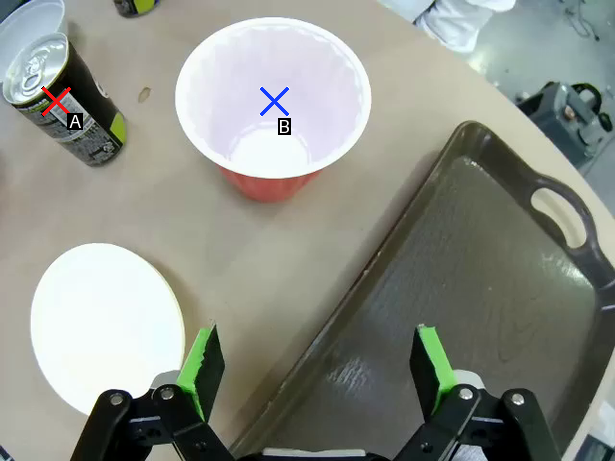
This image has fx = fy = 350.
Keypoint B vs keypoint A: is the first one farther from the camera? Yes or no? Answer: Yes.
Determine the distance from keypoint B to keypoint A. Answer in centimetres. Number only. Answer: 14.6
